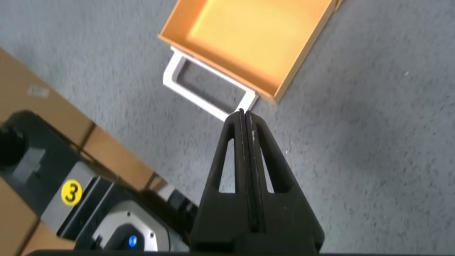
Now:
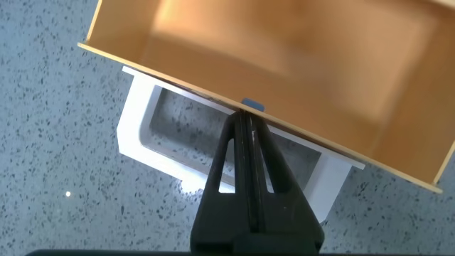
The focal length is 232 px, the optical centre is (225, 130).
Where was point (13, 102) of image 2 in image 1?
[141, 21]
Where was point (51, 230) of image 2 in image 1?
[141, 84]
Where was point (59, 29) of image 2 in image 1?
out of view
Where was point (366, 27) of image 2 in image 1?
out of view
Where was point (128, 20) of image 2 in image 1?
out of view
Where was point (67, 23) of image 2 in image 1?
out of view
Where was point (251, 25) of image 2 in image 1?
out of view
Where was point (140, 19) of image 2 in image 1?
out of view
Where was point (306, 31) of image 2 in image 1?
out of view
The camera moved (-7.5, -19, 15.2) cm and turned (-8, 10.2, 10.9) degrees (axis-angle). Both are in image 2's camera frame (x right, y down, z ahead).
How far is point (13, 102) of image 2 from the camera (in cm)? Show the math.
Same point in image 1: (141, 21)
Lens distortion: small
With the camera's turn undone = (141, 21) rotated by (8, -10.2, -10.9) degrees = (54, -9)
Shift in y = -9 - 102 = -111 px
Pixels from centre = -9 - 130 = -139 px
Depth = (focal length × move down - pixels from centre × move ahead) / shift = (232 × (-19) - (-139) × 15.2) / (-111) = (-4408 - (-2112.8)) / (-111) = -2295.2 / (-111) = 20.7 cm
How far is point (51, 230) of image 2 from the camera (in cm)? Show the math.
Same point in image 1: (141, 84)
Lens distortion: small
With the camera's turn undone = (141, 84) rotated by (8, -10.2, -10.9) degrees = (75, 67)
Shift in y = 67 - 230 = -163 px
Pixels from centre = 67 - 130 = -63 px
Depth = (focal length × move down - pixels from centre × move ahead) / shift = (232 × (-19) - (-63) × 15.2) / (-163) = (-4408 - (-957.6)) / (-163) = -3450.4 / (-163) = 21.2 cm
